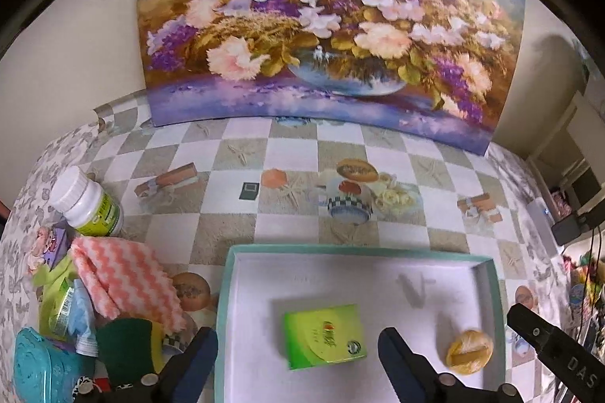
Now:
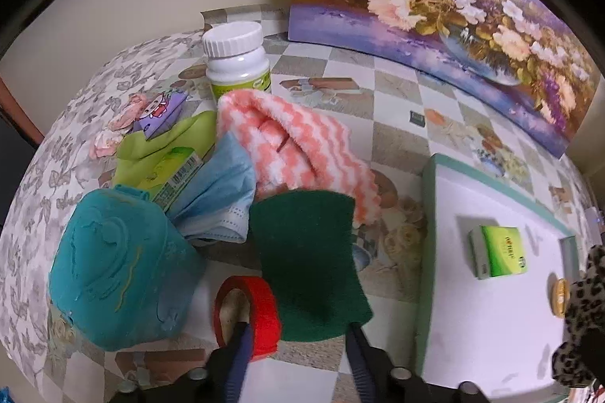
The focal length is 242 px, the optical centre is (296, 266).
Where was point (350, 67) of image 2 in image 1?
[197, 146]
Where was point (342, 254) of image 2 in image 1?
[145, 365]
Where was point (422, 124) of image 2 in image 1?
[254, 196]
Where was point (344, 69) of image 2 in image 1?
[190, 152]
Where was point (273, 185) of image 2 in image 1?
[103, 317]
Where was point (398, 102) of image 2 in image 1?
[234, 176]
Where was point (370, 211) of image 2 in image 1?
[176, 322]
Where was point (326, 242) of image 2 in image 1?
[134, 357]
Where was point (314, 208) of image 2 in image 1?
[125, 333]
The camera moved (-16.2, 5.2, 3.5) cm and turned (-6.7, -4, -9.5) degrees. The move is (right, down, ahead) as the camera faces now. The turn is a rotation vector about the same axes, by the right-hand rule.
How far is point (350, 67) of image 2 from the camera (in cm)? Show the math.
Same point in image 1: (197, 146)
Lens distortion: too large to triangulate
Estimated depth: about 24.4 cm
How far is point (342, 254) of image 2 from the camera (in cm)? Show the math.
Same point in image 1: (145, 365)
Lens distortion: too large to triangulate
Estimated depth: about 15.4 cm
